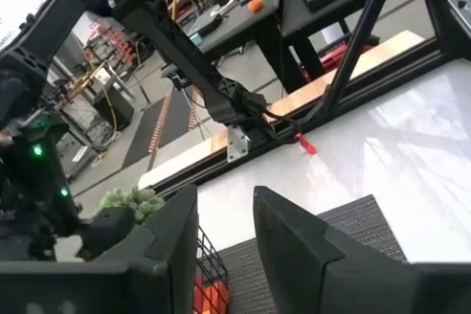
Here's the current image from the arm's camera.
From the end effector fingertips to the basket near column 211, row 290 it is 38.2 centimeters.
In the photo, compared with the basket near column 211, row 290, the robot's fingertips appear higher.
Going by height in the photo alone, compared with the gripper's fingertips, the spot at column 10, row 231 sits lower.
